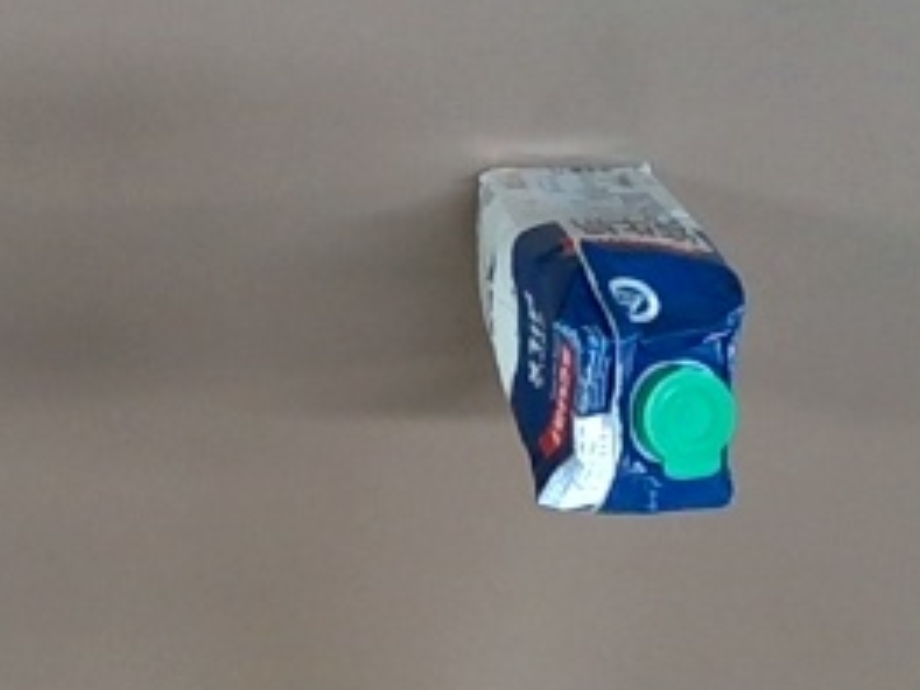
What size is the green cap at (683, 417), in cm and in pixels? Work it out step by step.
Actual size ~ 3.7 cm
Edge pixels: (683, 362), (683, 478)
Apparent size = 478 - 362 = 116 px
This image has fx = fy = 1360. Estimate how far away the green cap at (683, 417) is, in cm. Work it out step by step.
Depth = focal length * actual size / apparent size = 1360 * 3.7 / 116 = 43.4 cm
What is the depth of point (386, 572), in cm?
66.6
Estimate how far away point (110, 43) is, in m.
0.595
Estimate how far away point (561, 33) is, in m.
0.587
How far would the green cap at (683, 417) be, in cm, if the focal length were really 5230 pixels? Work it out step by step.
Depth = focal length * actual size / apparent size = 5230 * 3.7 / 116 = 166.8 cm
